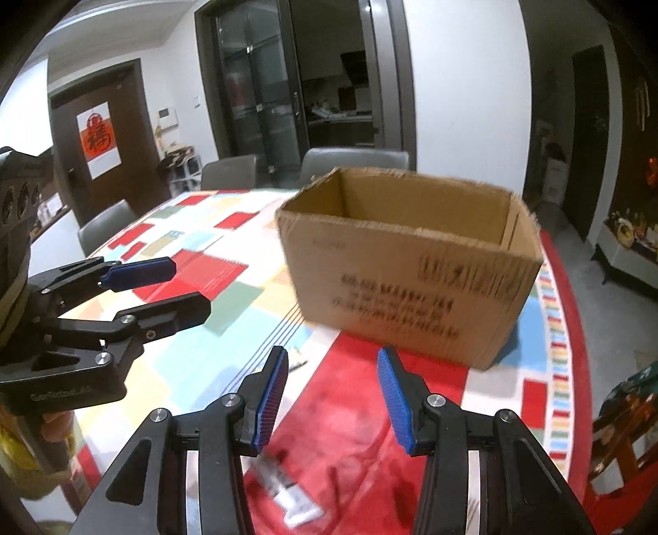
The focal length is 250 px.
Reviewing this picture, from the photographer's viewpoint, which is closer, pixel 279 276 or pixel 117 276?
pixel 117 276

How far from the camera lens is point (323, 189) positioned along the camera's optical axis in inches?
11.61

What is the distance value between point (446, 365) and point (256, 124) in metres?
1.954

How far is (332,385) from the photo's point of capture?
0.813 feet

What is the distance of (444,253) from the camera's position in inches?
6.60

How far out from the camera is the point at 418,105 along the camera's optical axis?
3.190ft

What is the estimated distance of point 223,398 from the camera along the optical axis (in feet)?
0.249

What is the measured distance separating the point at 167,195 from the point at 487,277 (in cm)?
258.5

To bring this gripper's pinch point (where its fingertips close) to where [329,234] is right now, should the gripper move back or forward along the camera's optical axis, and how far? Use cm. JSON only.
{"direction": "forward", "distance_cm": 7.9}

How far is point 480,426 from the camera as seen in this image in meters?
0.066

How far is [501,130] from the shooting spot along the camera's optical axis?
33.12 inches

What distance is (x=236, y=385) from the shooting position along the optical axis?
0.832 feet

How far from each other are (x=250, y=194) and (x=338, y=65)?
3.292 m

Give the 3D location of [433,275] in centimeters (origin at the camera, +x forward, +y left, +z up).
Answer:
(18.4, -7.7, 0.6)

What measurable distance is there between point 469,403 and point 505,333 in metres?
0.081

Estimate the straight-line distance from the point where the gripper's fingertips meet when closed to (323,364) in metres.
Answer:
0.149

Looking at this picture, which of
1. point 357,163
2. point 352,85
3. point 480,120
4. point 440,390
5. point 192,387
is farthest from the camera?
point 352,85

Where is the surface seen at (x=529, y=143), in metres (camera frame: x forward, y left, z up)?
(0.794, -0.938, 0.671)

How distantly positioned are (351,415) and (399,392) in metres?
0.160

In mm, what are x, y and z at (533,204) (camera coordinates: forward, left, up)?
(2145, -2308, 908)

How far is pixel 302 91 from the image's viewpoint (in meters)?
1.290

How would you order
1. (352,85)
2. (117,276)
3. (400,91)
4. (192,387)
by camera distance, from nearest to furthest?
(117,276) < (192,387) < (400,91) < (352,85)

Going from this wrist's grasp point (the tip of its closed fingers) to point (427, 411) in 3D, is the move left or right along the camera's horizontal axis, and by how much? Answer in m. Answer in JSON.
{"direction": "right", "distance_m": 0.031}

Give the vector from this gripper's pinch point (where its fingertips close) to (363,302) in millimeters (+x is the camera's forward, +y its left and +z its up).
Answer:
(114, -28, 18)

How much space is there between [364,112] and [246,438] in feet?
12.398

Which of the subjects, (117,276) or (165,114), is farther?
(165,114)
